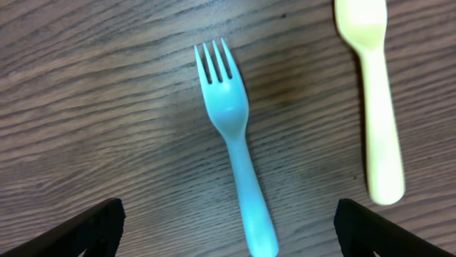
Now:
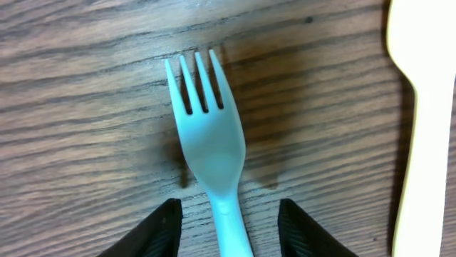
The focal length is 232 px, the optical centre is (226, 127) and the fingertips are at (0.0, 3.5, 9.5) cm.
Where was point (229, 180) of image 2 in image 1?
[238, 127]
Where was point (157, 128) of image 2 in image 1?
[189, 96]
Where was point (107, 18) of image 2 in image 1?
[157, 26]
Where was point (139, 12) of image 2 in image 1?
[176, 20]
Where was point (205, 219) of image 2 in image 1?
[225, 164]
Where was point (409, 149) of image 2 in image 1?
[364, 101]
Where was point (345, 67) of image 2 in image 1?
[312, 45]
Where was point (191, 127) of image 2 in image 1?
[211, 93]
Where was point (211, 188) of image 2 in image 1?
[226, 133]
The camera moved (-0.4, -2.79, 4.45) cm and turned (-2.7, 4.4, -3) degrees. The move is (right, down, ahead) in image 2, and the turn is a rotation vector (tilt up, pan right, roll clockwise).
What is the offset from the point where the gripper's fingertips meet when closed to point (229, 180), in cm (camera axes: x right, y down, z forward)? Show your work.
In image 1: (238, 127)
Lens distortion: small
Without the rotation = (238, 127) rotated by (2.7, -4.4, 3) degrees = (220, 116)
Parallax in y = 116 − 180 = -64 px
Pixels from centre = 116 − 127 = -11 px
Depth = (focal length × move down − pixels from centre × move ahead) / parallax = (232 × (-2.79) − (-11) × 4.45) / (-64) = (-647.28 − (-48.95)) / (-64) = -598.33 / (-64) = 9.3 cm
Right of the camera = (x − centre x) × depth / focal length = (229 − 226) × 9.3 / 232 = 0.1 cm
Down from the camera = (y − centre y) × depth / focal length = (180 − 127) × 9.3 / 232 = 2.1 cm
Offset = (right, down, depth) − fingertips = (0.1, 2.1, 9.3) − (0.0, 3.5, 9.5) = (0.1, -1.4, -0.2) cm
Between the fingers? maybe
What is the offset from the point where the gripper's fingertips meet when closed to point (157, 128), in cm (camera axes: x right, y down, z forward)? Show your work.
In image 1: (189, 96)
Lens distortion: small
Without the rotation = (189, 96) rotated by (2.7, -4.4, 3) degrees = (172, 82)
Parallax in y = 82 − 128 = -46 px
Pixels from centre = 82 − 127 = -45 px
Depth = (focal length × move down − pixels from centre × move ahead) / parallax = (232 × (-2.79) − (-45) × 4.45) / (-46) = (-647.28 − (-200.25)) / (-46) = -447.03 / (-46) = 9.7 cm
Right of the camera = (x − centre x) × depth / focal length = (157 − 226) × 9.7 / 232 = -2.9 cm
Down from the camera = (y − centre y) × depth / focal length = (128 − 127) × 9.7 / 232 = 0.0 cm
Offset = (right, down, depth) − fingertips = (-2.9, 0.0, 9.7) − (0.0, 3.5, 9.5) = (-2.9, -3.5, 0.2) cm
Between the fingers? no
